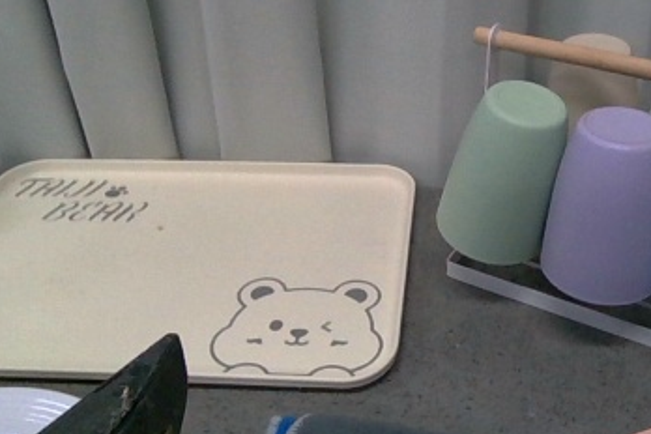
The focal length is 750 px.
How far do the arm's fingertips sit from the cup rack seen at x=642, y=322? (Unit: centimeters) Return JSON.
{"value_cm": 43.4}

